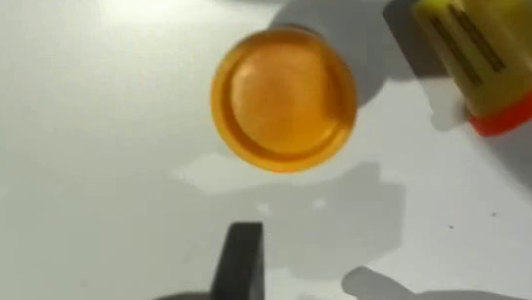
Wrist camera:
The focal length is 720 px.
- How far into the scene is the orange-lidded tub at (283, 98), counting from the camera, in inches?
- 9.8 in
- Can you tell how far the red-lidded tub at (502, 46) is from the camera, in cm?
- 25.2 cm
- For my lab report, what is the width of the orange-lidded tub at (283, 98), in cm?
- 5.0 cm
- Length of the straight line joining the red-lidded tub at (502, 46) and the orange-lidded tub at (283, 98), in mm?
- 79 mm
